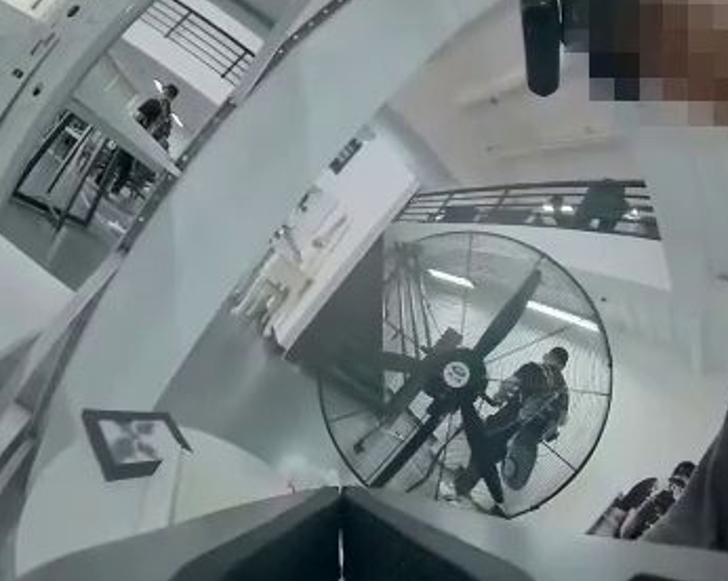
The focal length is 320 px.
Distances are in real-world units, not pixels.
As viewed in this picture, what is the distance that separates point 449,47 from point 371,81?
553.5 cm

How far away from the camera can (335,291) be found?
2754 mm

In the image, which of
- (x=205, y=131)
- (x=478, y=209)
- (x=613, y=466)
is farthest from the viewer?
(x=478, y=209)

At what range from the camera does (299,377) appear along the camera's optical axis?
9.005 ft

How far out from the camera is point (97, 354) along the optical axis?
549 millimetres

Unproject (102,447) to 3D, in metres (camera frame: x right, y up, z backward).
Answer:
(-0.328, -0.191, -0.293)

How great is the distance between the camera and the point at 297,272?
9.699 ft

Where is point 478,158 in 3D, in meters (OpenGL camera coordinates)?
(1.913, 2.206, -5.074)

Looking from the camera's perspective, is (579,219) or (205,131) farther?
(579,219)

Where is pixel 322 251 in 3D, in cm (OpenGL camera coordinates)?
(-41.0, 39.8, -319.3)

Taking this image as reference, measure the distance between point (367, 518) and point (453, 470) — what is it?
2.794 feet

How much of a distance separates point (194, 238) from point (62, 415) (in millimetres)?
549

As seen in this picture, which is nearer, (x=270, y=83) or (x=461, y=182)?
(x=270, y=83)

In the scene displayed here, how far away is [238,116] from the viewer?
0.575 m

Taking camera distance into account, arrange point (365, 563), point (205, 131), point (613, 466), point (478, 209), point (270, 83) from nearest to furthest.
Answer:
1. point (365, 563)
2. point (270, 83)
3. point (205, 131)
4. point (613, 466)
5. point (478, 209)

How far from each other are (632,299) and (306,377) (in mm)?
3104

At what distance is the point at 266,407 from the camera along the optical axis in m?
2.560

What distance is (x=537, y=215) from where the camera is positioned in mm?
3690

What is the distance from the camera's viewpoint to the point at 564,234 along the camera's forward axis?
3.038 m

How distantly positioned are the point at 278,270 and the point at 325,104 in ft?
7.997

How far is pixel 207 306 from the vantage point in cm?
63.4

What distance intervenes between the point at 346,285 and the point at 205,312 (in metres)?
2.223

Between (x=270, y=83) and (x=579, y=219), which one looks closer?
(x=270, y=83)
